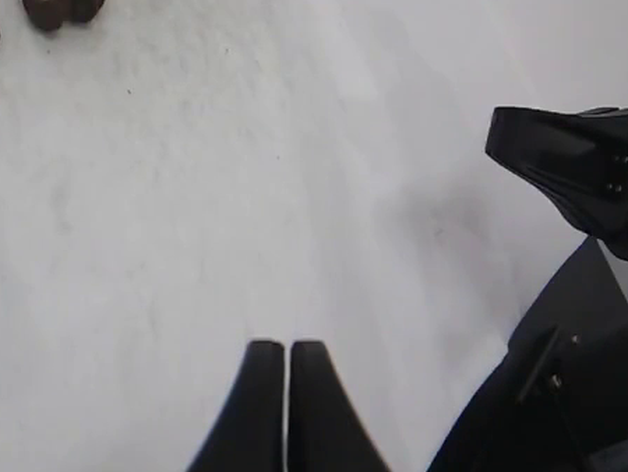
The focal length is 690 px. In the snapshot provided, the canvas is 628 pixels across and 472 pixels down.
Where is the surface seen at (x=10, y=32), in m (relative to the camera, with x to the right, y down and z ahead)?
(-0.110, -0.074, 0.243)

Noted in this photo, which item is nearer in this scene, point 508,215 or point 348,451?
point 348,451

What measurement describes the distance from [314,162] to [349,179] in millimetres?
23

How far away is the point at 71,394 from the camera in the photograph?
0.643 ft

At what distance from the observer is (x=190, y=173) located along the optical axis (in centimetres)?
26.8

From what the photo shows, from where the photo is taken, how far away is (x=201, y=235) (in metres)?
0.255

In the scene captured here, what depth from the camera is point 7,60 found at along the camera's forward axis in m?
0.237

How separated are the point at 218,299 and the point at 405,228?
13.4 cm

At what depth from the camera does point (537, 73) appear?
2.073ft

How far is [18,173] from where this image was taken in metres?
0.220

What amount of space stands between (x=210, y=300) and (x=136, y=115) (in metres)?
0.081

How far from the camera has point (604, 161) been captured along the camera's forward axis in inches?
10.92

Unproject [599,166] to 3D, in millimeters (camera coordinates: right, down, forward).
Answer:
(112, -28, 278)

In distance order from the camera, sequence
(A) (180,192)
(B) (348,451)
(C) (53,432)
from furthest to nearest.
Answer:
1. (A) (180,192)
2. (C) (53,432)
3. (B) (348,451)

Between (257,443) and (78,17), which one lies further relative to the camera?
(78,17)

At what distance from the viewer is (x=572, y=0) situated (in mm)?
614

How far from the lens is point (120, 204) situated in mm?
241

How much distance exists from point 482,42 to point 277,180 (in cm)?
33.3

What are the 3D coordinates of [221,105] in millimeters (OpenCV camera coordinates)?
(-41, -58, 301)

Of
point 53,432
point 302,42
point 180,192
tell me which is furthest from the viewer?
point 302,42

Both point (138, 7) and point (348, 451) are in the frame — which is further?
point (138, 7)

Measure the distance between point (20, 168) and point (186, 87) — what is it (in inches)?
3.63
